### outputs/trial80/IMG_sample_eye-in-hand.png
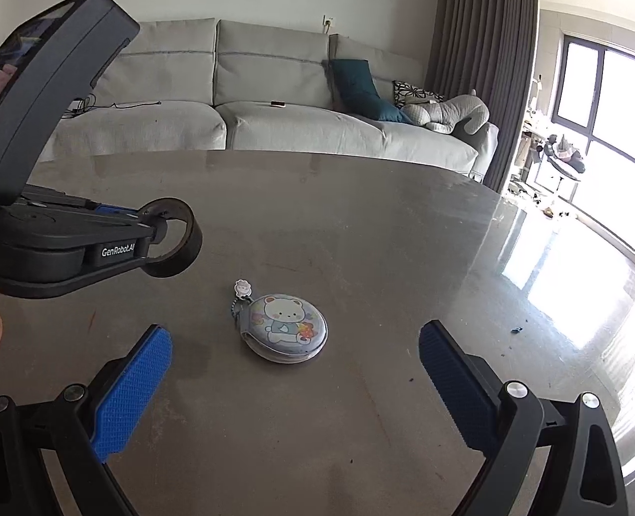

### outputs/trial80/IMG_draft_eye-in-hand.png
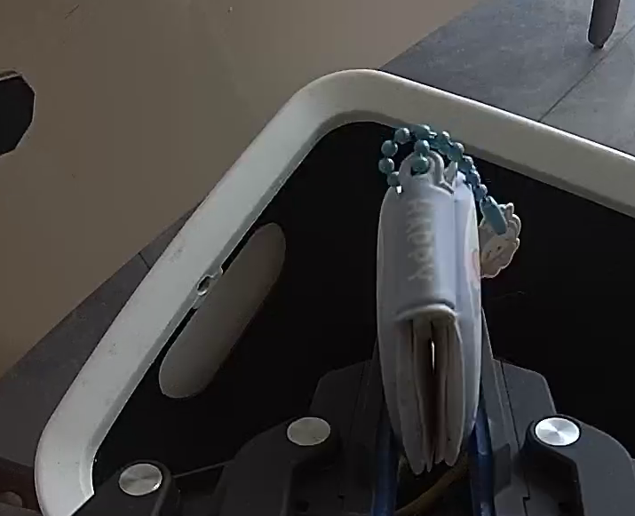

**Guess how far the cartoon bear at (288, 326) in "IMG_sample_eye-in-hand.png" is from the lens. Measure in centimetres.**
19.6

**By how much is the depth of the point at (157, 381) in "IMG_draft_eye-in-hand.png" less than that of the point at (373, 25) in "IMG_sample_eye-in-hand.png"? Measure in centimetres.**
162.9

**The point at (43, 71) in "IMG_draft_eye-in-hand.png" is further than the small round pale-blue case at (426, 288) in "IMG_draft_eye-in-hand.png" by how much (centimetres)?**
15.2

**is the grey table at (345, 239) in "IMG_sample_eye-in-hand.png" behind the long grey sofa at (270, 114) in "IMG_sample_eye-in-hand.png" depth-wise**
No.

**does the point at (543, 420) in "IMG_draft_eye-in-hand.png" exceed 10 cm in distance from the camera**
No.

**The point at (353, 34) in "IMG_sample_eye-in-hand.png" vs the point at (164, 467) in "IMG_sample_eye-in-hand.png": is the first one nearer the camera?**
No.

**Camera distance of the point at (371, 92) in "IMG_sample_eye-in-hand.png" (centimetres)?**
165.2

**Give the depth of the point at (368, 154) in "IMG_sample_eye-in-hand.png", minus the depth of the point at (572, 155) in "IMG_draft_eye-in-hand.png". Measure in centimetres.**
119.4

